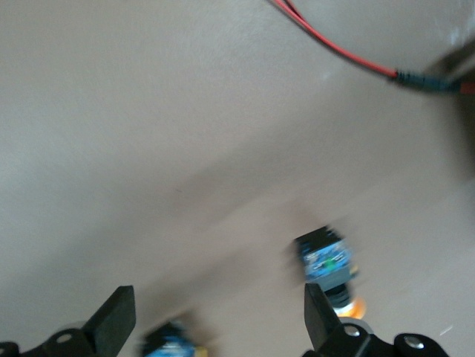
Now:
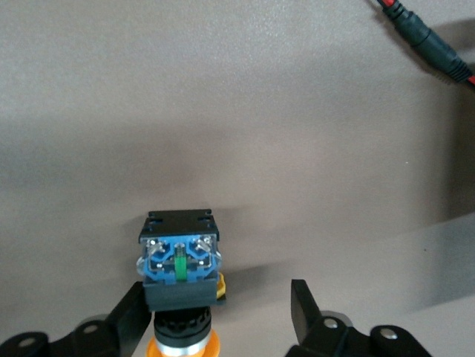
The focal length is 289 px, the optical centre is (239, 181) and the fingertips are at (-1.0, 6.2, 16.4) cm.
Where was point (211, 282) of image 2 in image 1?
[346, 267]
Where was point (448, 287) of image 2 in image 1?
out of view
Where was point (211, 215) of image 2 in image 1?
[330, 229]
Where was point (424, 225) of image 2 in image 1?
[463, 183]
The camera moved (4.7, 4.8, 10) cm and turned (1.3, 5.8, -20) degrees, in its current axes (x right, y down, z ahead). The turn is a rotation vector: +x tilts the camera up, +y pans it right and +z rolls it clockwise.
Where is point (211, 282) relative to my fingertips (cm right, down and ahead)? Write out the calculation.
Same point in image 1: (346, 267)
Lens distortion: small
Corrected for the turn = (346, 267) rotated by (-1.3, -5.8, 20) degrees = (279, 298)
Disparity in x = 279 − 211 = 68 px
Pixels from centre = 279 − 239 = 40 px
Depth = (focal length × move right − pixels from centre × move ahead) / disparity = (289 × 4.7 − 40 × 10) / 68 = (1358.3 − 400) / 68 = 958.3 / 68 = 14.1 cm
Right of the camera = (x − centre x) × depth / focal length = (211 − 239) × 14.1 / 289 = -1.4 cm
Down from the camera = (y − centre y) × depth / focal length = (282 − 181) × 14.1 / 289 = 4.9 cm
From the fingertips = (right, down, depth) − fingertips = (-1.4, 4.9, 14.1) − (-1.0, 6.2, 16.4) = (-0.4, -1.3, -2.3) cm
Would closing now pinch that exact spot? maybe
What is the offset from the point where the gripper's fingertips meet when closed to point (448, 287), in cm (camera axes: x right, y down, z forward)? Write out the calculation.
Same point in image 1: out of view, so can't triangulate
Depth by eye ≈ 21.0 cm
Right of the camera ≈ 15.4 cm
Down from the camera ≈ 7.8 cm
From the fingertips = (right, down, depth) − fingertips = (15.4, 7.8, 21.0) − (-1.0, 6.2, 16.4) = (16.4, 1.6, 4.6) cm
Would closing now pinch that exact spot? no
